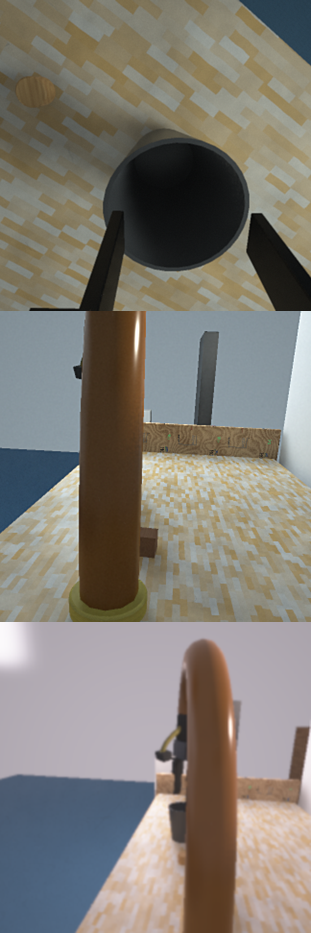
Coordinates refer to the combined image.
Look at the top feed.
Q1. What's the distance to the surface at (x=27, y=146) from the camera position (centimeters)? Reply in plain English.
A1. Along the camera's viewing axis, the surface at (x=27, y=146) is 25.6 cm out.

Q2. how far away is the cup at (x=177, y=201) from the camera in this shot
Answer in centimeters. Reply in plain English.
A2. The estimated depth of the cup at (x=177, y=201) from the camera is 24.5 cm.

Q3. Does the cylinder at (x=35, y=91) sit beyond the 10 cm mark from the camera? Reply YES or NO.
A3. YES

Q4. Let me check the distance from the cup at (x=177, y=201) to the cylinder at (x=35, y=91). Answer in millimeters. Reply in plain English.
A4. The actual distance between the cup at (x=177, y=201) and the cylinder at (x=35, y=91) is close to 155 mm.

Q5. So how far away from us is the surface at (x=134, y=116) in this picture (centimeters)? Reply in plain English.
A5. The estimated depth of the surface at (x=134, y=116) from the camera is 25.3 cm.

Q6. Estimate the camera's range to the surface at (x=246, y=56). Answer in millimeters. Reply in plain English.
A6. The distance between the lens and the surface at (x=246, y=56) is 243 mm.

